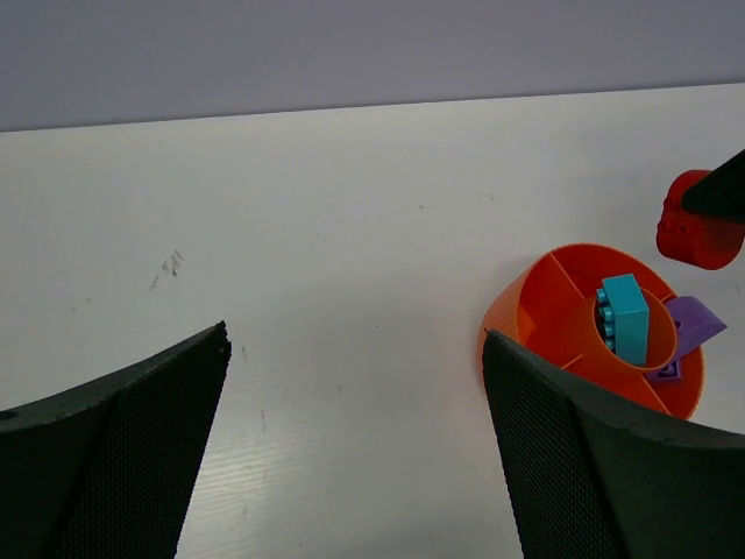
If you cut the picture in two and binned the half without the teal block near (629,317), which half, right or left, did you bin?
Left
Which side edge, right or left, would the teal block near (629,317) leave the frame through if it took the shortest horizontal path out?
Right
